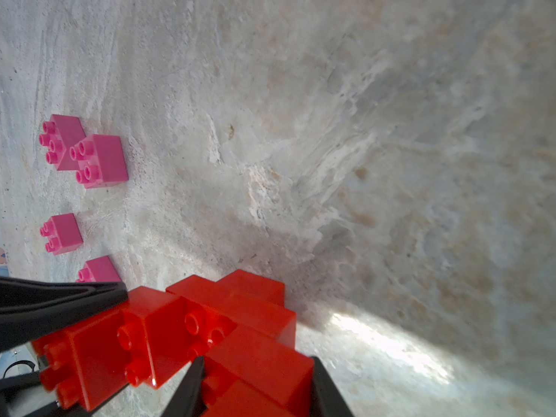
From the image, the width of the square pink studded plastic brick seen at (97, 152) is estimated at 34mm.
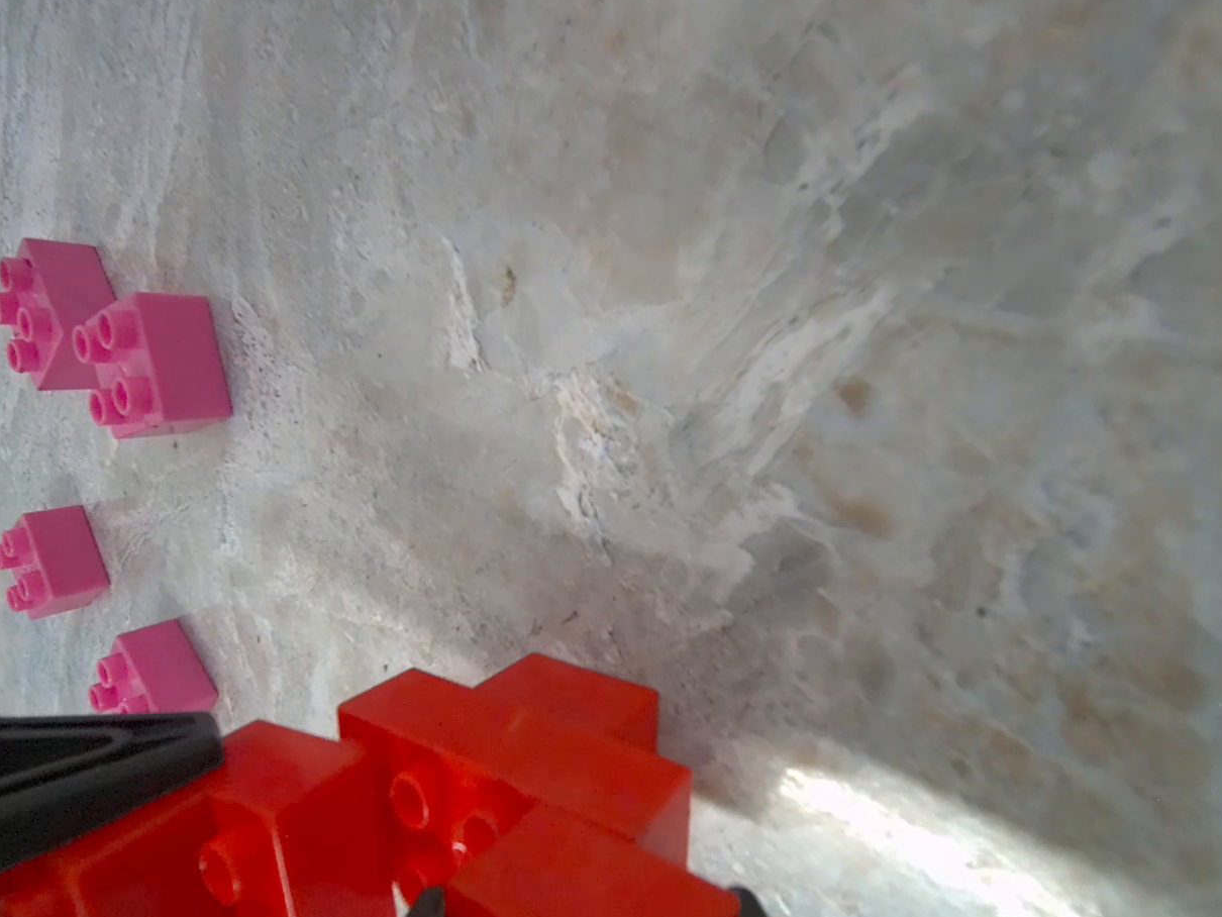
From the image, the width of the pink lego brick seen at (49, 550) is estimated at 31mm.
